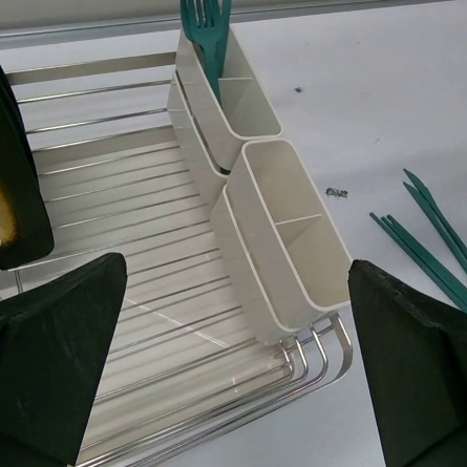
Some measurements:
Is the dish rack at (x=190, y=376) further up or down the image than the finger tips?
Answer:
down
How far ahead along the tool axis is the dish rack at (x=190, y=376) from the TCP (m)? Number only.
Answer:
0.041
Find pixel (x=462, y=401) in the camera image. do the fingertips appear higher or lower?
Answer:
higher
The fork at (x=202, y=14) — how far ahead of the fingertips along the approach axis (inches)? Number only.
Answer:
8.2
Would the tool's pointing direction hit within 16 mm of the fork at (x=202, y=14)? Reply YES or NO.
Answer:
NO
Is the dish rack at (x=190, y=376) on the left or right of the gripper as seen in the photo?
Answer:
left
